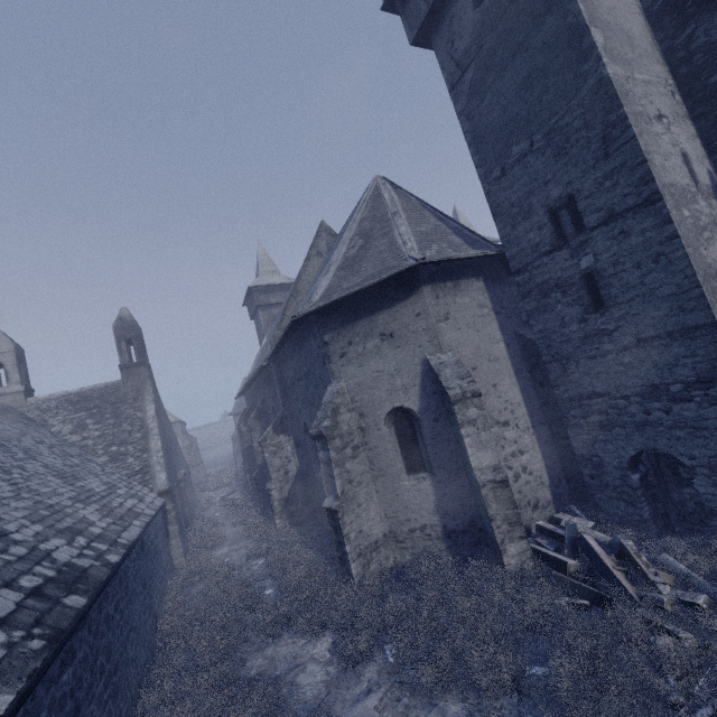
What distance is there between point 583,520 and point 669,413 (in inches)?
124

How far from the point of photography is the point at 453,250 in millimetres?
9734

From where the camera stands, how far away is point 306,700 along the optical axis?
5.94 metres

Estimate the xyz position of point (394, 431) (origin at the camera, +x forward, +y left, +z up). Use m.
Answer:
(9.62, -0.98, -1.97)

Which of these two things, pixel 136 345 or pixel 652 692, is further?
pixel 136 345

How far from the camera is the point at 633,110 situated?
6.53m

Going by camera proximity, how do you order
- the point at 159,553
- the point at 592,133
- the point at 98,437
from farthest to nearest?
the point at 98,437, the point at 159,553, the point at 592,133

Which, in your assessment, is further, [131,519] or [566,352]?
[131,519]

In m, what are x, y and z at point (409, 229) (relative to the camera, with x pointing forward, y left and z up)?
(10.13, -1.44, 3.66)

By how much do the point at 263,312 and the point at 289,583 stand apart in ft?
74.6

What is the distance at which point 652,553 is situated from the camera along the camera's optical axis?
252 inches

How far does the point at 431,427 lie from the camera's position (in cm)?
905

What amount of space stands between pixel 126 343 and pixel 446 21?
2023 centimetres

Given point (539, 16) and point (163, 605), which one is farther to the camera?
point (163, 605)

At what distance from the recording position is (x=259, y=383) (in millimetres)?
19969

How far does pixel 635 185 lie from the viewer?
6.50 meters

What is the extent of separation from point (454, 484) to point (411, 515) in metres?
1.49

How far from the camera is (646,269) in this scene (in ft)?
21.7

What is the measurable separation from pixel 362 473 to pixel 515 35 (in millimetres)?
10849

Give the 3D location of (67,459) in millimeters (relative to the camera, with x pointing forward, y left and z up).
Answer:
(12617, 10232, -3568)

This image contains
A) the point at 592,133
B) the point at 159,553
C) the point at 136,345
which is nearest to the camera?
the point at 592,133

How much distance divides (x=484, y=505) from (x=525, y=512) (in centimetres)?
201

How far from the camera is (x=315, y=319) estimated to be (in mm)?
10523
